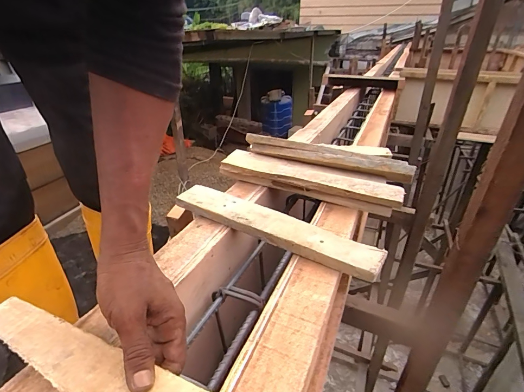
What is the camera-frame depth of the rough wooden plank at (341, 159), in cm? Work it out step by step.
Edge pixels: (246, 138), (414, 173)
Actual size across the line of sight ≈ 35.9 cm
Size in pixels = √((414 − 246)² + (173 − 138)²) = 172 px
Focal length ≈ 300 px
Depth = focal length × actual size ÷ size in pixels = 300 × 35.9 ÷ 172 = 62.6 cm
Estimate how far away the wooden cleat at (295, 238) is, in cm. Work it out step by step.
Edge pixels: (181, 193), (381, 268)
Actual size across the line of sight ≈ 32.8 cm
Size in pixels = √((381 − 181)² + (268 − 193)²) = 214 px
Depth = focal length × actual size ÷ size in pixels = 300 × 32.8 ÷ 214 = 46.0 cm
